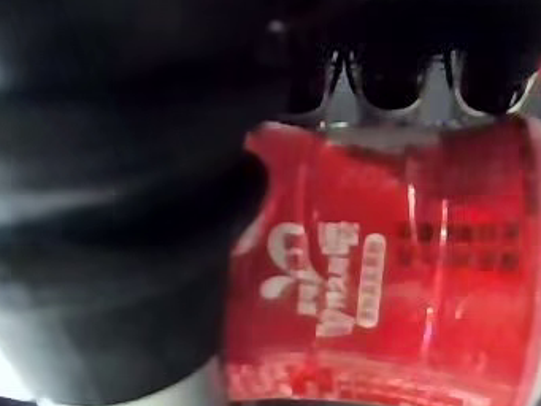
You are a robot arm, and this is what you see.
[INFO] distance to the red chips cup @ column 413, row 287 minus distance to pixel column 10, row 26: 1.6 inches.
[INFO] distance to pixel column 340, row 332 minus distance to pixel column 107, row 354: 1.0 inches.
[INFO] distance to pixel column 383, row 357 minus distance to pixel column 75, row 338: 1.1 inches.
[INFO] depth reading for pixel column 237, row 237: 2.7 inches.
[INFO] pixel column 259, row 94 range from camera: 2.5 inches.
